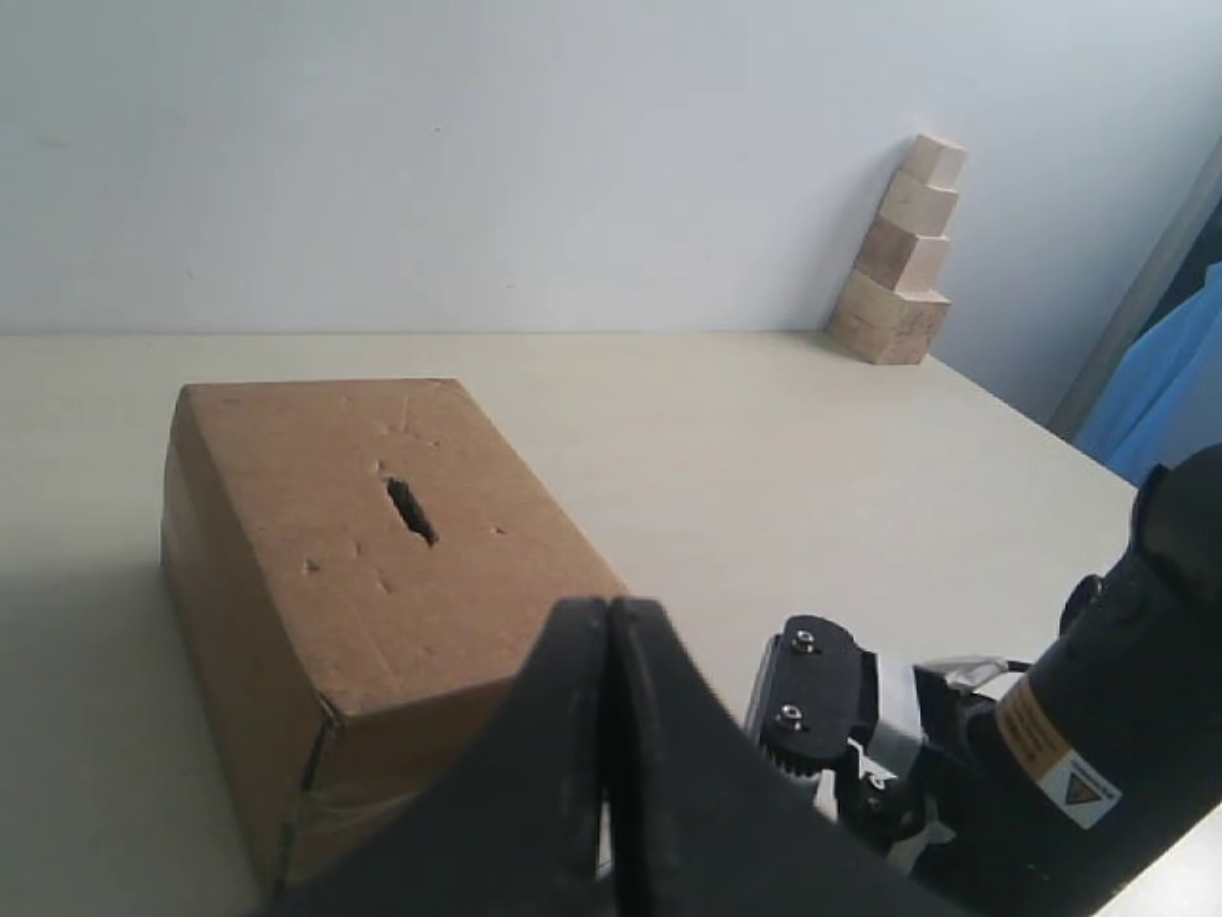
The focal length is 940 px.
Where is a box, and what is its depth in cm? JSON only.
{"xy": [367, 554], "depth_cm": 34.6}
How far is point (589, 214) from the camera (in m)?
0.788
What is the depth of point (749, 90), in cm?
80.9
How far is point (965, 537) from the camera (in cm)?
73.7
